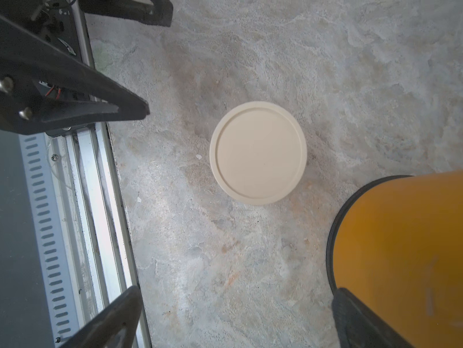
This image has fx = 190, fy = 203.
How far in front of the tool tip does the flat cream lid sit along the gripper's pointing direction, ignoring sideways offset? Around 9 centimetres forward.
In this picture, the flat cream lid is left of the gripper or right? right
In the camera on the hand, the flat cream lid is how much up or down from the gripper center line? Jog 4 centimetres up.
